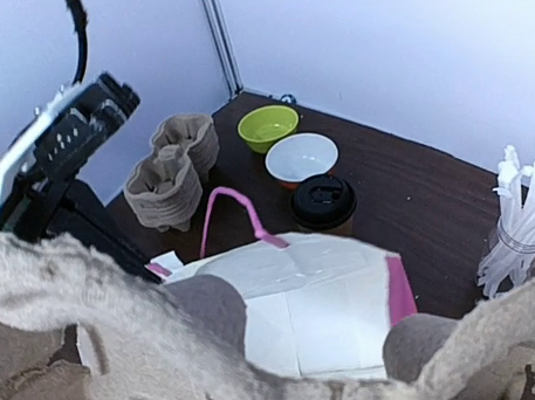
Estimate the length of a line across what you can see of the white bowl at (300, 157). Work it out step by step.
Real size ≈ 11.9 cm
Edge pixels: (267, 169), (335, 144)
Apparent size = √((335 − 267)² + (169 − 144)²) = 72 px
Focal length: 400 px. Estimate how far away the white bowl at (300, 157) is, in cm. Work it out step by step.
Distance = focal length × real size ÷ apparent size = 400 × 11.9 ÷ 72 = 66.1 cm
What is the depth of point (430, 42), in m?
0.549
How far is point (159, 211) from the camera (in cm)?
56.5
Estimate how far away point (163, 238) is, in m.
0.641
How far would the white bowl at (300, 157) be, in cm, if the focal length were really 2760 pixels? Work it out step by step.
Distance = focal length × real size ÷ apparent size = 2760 × 11.9 ÷ 72 = 456.2 cm
